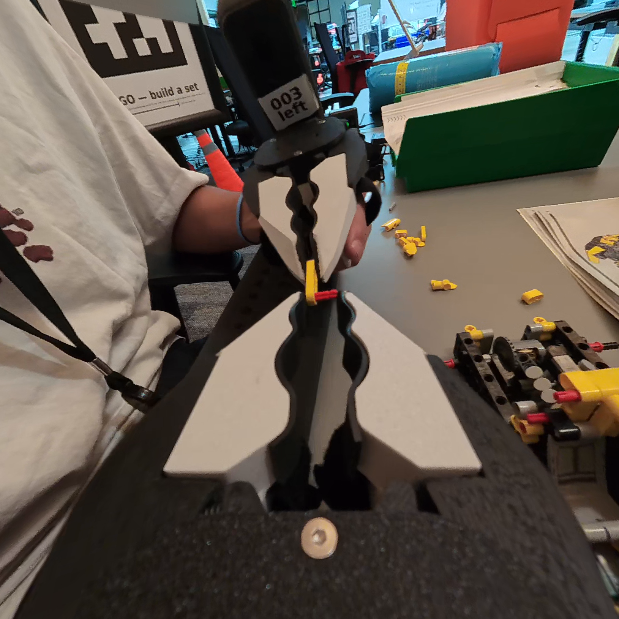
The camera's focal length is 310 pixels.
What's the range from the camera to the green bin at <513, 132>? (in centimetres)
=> Its depth is about 40.6 centimetres.
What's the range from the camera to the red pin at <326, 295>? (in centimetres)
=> Its depth is about 15.0 centimetres.
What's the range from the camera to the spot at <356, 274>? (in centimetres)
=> Its depth is about 34.2 centimetres.
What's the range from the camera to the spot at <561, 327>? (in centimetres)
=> Its depth is about 19.7 centimetres.
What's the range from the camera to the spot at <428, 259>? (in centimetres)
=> Its depth is about 33.5 centimetres.
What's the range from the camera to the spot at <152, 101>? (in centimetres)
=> Its depth is about 54.2 centimetres.
